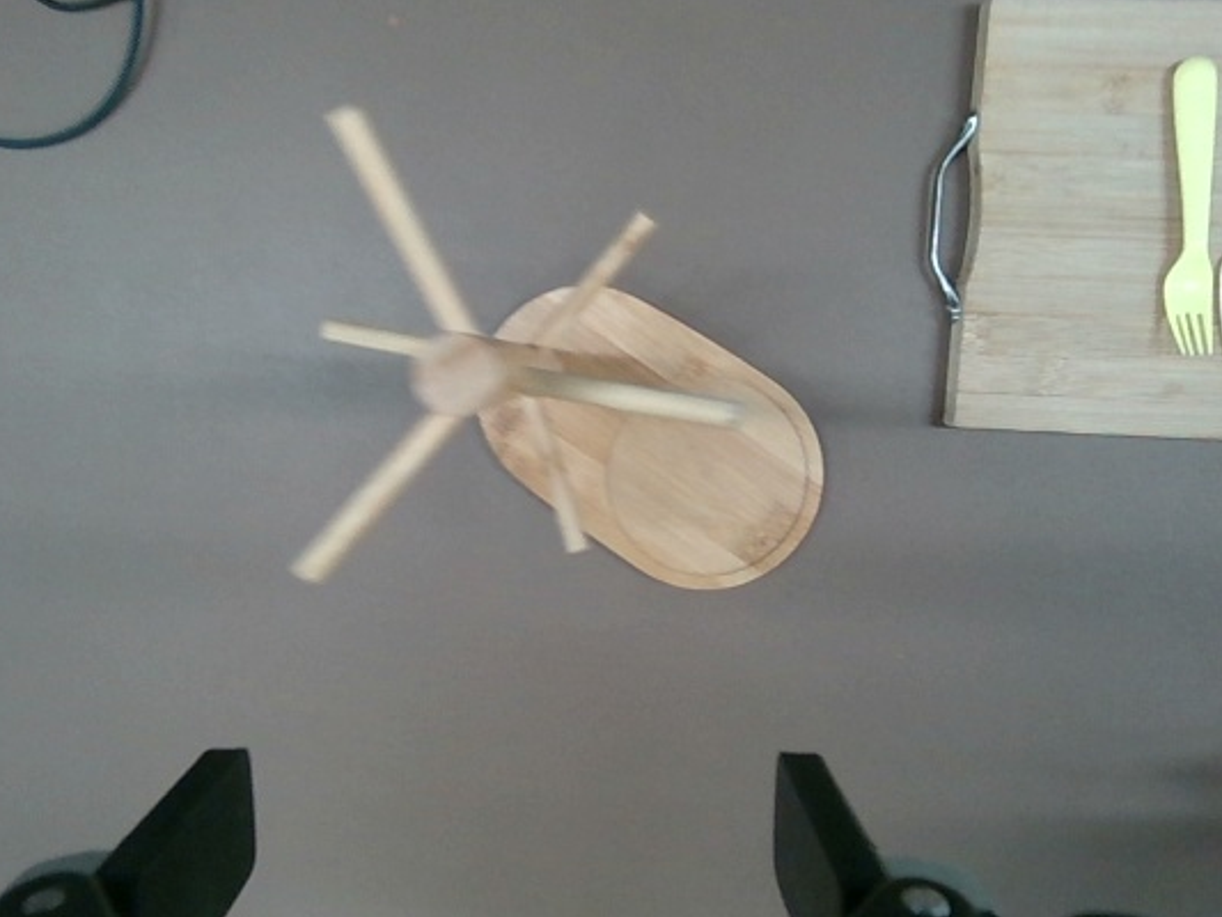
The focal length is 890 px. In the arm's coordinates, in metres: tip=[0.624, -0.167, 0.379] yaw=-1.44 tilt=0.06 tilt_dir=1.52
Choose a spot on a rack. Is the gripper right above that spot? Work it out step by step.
Rack: at (588, 427)
Spot straight below the gripper: (592, 522)
Offset right in the picture: about -0.001 m
Offset up in the picture: about 0.058 m
Picture right, in the arm's axes = (cos(yaw), sin(yaw)) = (cos(-1.44), sin(-1.44)) = (0.130, -0.991)
Picture up, in the arm's axes = (-sin(yaw), cos(yaw)) = (0.991, 0.130)
Move = offset right * picture right + offset up * picture up = -0.001 * (0.130, -0.991) + 0.058 * (0.991, 0.130) = (0.057, 0.009) m
New position = tip + move = (0.624, -0.167) + (0.057, 0.009) = (0.681, -0.158) m
Length of the move = sqrt(0.057^2 + 0.009^2) = 0.058 m
Lined up (within 0.02 m)? 0.058 >= 0.02, so no
